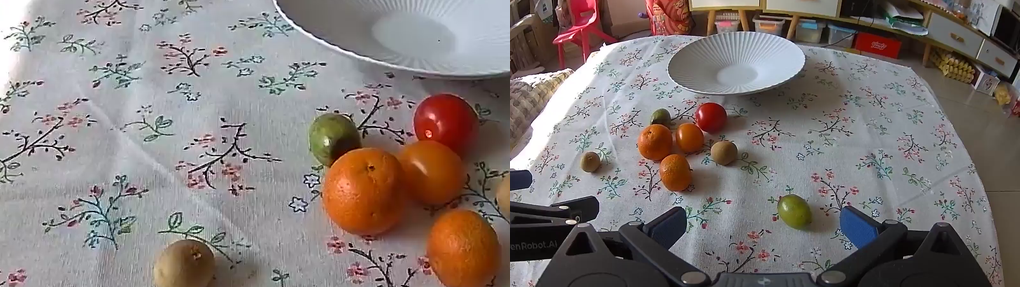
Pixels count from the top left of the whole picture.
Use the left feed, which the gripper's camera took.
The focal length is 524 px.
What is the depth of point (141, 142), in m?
0.295
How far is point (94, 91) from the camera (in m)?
0.330
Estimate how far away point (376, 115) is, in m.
0.300
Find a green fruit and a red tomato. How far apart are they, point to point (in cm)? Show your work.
Green fruit: pixel (334, 139), depth ≈ 26.0 cm
Red tomato: pixel (446, 123), depth ≈ 26.3 cm
Difference in the image plane ≈ 6.3 cm
Depth difference = 26.3 − 26.0 = 0.3 cm
Total distance = √(difference in the image plane² + depth difference²) = √(6.3² + 0.3²) = 6.3 cm
